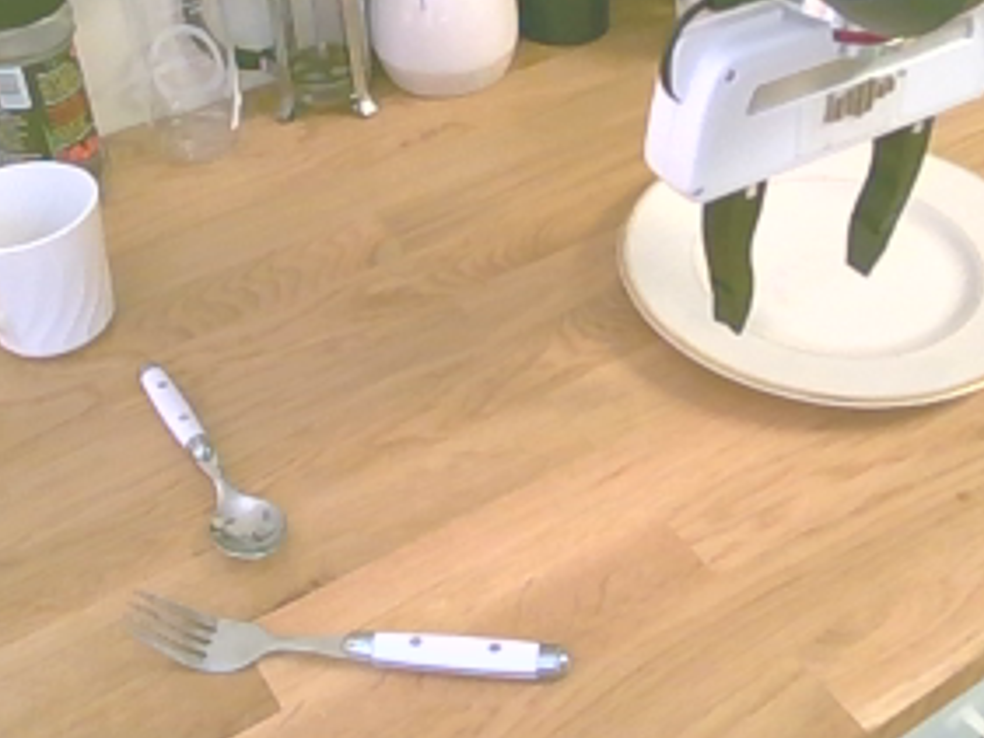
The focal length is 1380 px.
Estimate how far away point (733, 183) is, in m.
0.611
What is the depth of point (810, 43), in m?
0.588
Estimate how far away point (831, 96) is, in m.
0.615
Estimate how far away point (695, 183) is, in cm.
59.5
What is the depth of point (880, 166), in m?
0.690
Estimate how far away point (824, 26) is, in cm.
58.9
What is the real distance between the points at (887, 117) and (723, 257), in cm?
10.2
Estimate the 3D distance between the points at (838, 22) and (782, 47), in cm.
2.5
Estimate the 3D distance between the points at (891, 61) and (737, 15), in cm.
9.5
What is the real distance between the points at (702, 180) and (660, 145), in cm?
2.4
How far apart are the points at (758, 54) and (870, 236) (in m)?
0.176
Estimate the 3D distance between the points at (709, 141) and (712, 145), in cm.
0.3
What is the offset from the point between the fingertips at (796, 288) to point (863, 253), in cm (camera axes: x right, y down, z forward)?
3.7, -1.8, 1.0
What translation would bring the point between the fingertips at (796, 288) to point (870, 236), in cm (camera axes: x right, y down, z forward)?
3.8, -2.7, 0.1
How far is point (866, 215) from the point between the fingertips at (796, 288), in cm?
5.2
